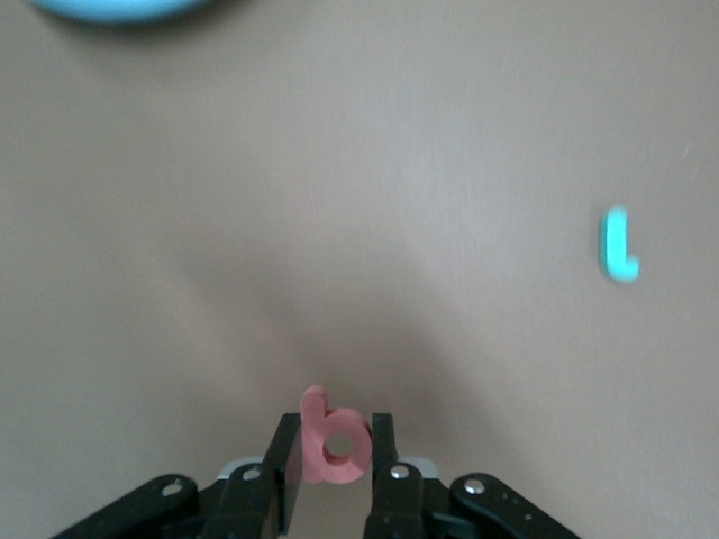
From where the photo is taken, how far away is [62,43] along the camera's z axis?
0.239 meters

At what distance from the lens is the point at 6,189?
24.6 cm

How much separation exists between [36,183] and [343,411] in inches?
8.80

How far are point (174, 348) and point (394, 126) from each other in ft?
0.560

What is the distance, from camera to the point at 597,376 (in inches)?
8.70

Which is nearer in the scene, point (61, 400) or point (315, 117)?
point (315, 117)

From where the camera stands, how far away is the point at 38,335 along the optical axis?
0.249 metres

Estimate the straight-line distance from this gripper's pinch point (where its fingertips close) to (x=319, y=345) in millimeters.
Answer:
76

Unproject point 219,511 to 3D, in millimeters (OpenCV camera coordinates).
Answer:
(-32, 52, 95)

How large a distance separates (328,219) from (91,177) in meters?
0.136

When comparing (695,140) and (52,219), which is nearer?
(695,140)

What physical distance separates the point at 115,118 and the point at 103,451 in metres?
0.190

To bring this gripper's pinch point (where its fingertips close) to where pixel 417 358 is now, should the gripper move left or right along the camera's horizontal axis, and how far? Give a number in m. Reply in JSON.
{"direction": "right", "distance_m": 0.039}

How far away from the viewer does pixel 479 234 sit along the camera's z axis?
0.224 metres

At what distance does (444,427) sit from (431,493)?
0.392ft

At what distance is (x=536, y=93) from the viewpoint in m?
0.218

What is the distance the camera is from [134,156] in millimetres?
239

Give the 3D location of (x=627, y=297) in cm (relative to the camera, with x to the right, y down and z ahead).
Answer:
(13.3, 1.1, 21.8)

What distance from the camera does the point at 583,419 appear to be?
8.76 inches

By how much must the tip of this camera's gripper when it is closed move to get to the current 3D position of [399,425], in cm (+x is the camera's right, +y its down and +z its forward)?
(3.0, 1.9, 6.9)

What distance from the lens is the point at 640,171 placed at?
21.4cm

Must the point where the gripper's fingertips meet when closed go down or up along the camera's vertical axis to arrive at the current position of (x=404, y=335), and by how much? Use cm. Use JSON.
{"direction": "up", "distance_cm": 3.0}

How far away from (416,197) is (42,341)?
0.228 meters

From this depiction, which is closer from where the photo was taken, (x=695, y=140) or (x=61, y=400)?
(x=695, y=140)

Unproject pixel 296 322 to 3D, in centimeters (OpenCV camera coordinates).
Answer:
(-3.6, 2.6, 23.5)
